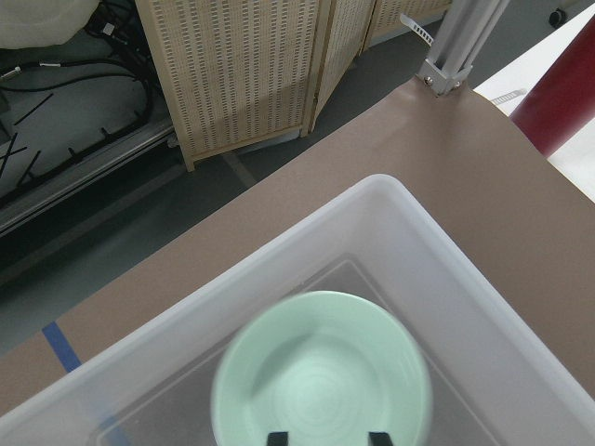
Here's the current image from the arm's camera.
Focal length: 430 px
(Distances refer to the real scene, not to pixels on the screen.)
**Please give distance of the spot at (x=382, y=302) from the spot at (x=41, y=36). A rough figure will do.**
74 cm.

**How big is the depth gap between the spot at (x=14, y=195) and the spot at (x=382, y=302)? A rough figure will do.**
81 cm.

**Estimate depth: the spot at (x=443, y=286). A rough figure will do.**
26 cm.

**Which one is closer up, the spot at (x=111, y=361) or the spot at (x=41, y=36)?**
The spot at (x=111, y=361).

**How far does the camera sit from the spot at (x=152, y=87)? A rough figure will do.**
126 cm.

**please estimate depth for the spot at (x=106, y=225)
A rough figure will do.**
125 cm.

